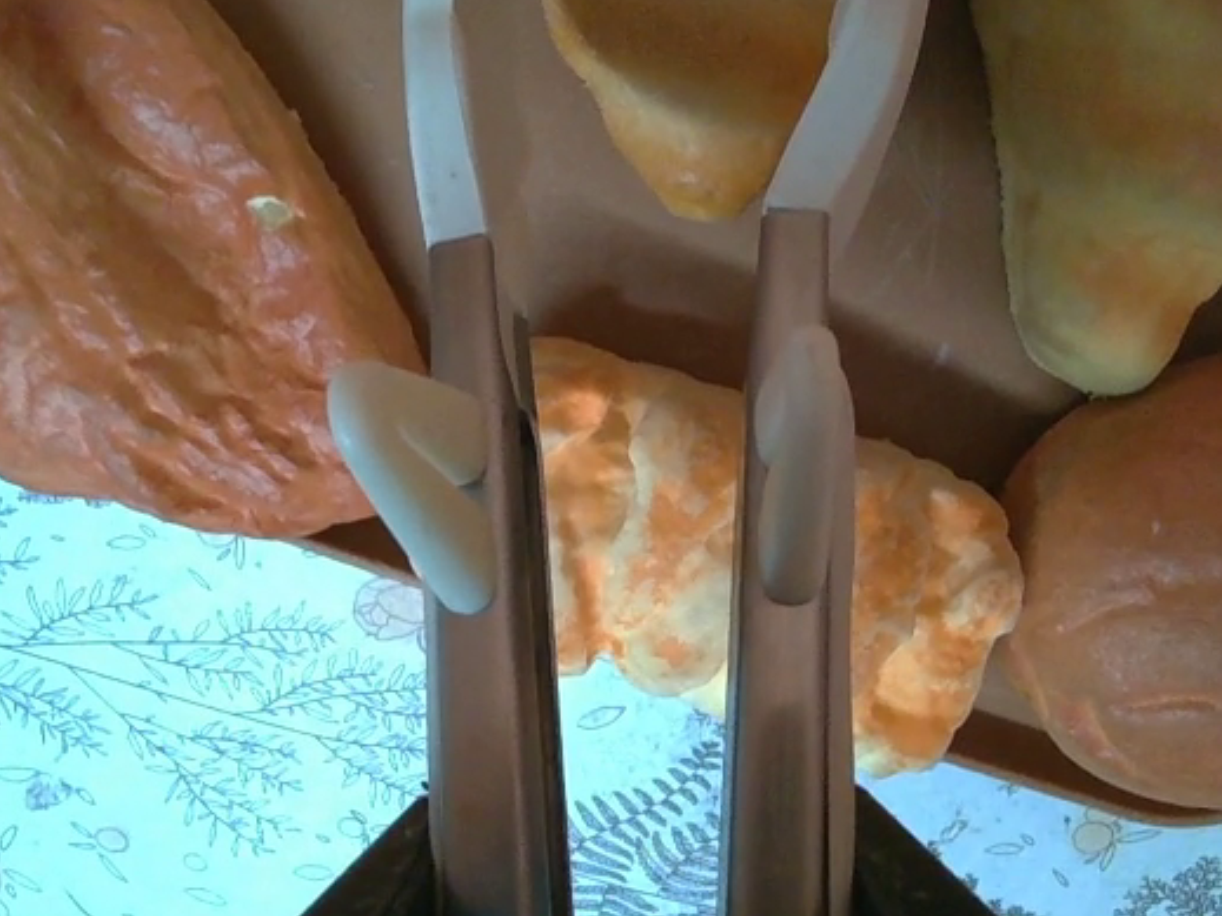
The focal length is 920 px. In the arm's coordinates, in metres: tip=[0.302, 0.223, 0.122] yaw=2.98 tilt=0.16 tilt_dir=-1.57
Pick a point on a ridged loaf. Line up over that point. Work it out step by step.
Ridged loaf: pixel (639, 540)
Going straight down, the gripper lands at: (642, 602)
Gap right in the image ≈ -0.001 m
Gap up in the image ≈ 0.011 m
Image right, in the arm's axes = (cos(yaw), sin(yaw)) = (cos(2.98), sin(2.98)) = (-0.987, 0.161)
Image up, in the arm's axes = (-sin(yaw), cos(yaw)) = (-0.161, -0.987)
Move = gap right * image right + gap up * image up = -0.001 * (-0.987, 0.161) + 0.011 * (-0.161, -0.987) = (-0.001, -0.011) m
New position = tip + move = (0.302, 0.223) + (-0.001, -0.011) = (0.301, 0.212) m
Length of the move = sqrt((-0.001)^2 + (-0.011)^2) = 0.011 m
Lined up before moving (within 0.02 m)? 0.011 < 0.02, so yes
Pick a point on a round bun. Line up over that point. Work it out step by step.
Round bun: pixel (1204, 589)
Going straight down, the gripper lands at: (642, 602)
Gap right in the image ≈ 0.095 m
Gap up in the image ≈ 0.000 m
Image right, in the arm's axes = (cos(yaw), sin(yaw)) = (cos(2.98), sin(2.98)) = (-0.987, 0.161)
Image up, in the arm's axes = (-sin(yaw), cos(yaw)) = (-0.161, -0.987)
Move = gap right * image right + gap up * image up = 0.095 * (-0.987, 0.161) + 0.000 * (-0.161, -0.987) = (-0.094, 0.015) m
New position = tip + move = (0.302, 0.223) + (-0.094, 0.015) = (0.208, 0.238) m
Length of the move = sqrt((-0.094)^2 + 0.015^2) = 0.095 m
Lined up before moving (within 0.02 m)? 0.095 >= 0.02, so no
